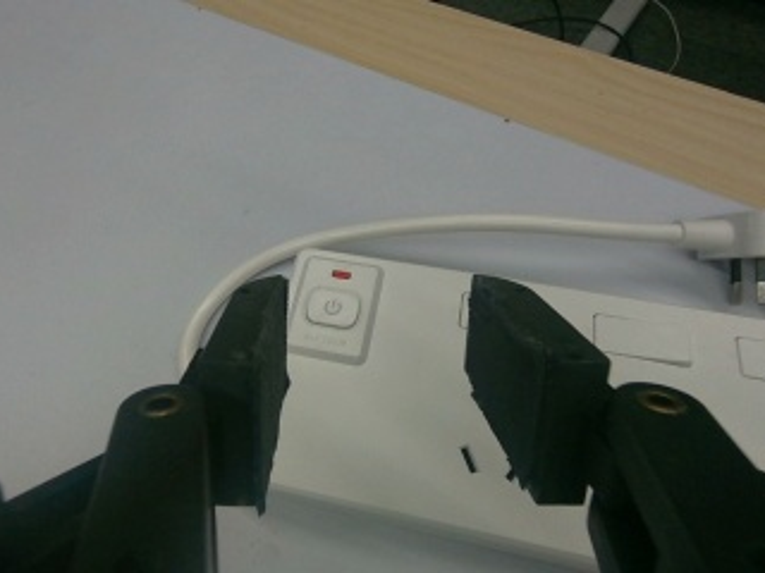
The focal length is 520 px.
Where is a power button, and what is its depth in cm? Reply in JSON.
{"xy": [333, 304], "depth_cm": 18.1}
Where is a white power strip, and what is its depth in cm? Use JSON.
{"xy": [383, 419], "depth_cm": 16.3}
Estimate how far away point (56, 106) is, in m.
0.281
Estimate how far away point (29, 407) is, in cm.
19.9
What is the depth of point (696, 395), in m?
0.160
